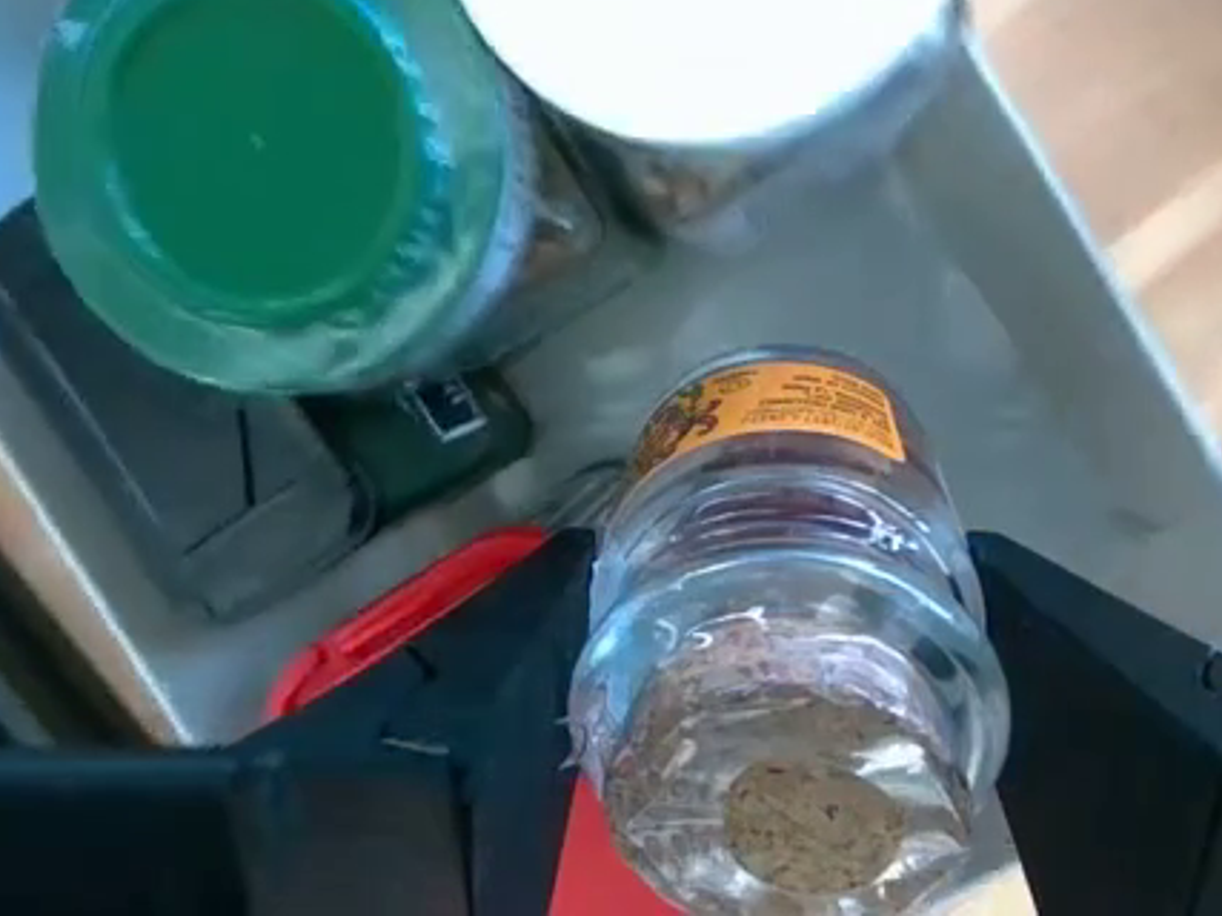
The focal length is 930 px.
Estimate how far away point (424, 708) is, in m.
0.064
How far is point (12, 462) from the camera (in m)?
0.113
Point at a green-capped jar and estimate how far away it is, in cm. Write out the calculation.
Position in the image: (247, 130)
Edge pixels: (32, 140), (528, 140)
Span in pixels = 528 - 32 = 496 px
Physical span: about 4.6 cm
Distance = focal length * physical span / span in pixels = 930 * 4.6 / 496 = 8.6 cm
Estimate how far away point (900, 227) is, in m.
0.180
